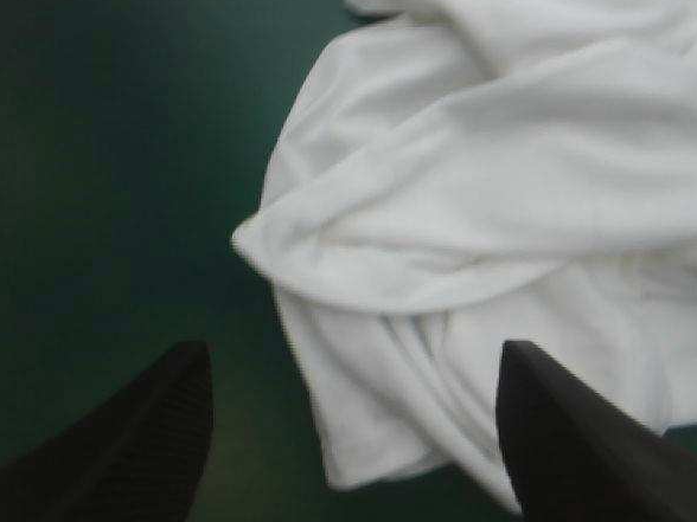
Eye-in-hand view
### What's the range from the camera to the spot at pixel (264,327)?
288 mm

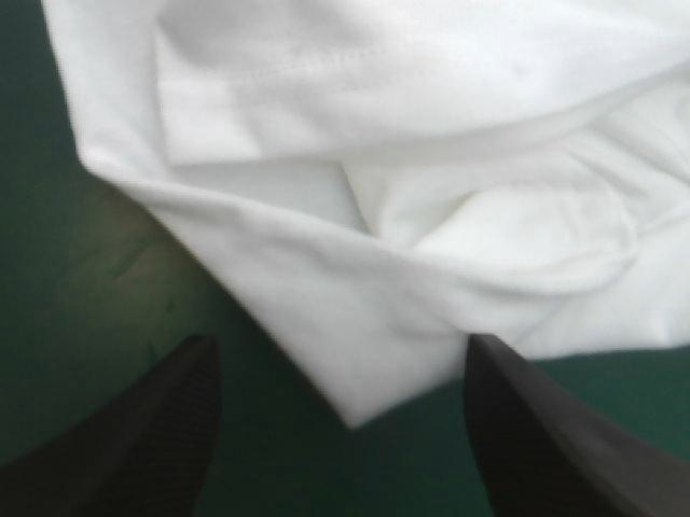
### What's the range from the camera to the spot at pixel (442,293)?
120 mm

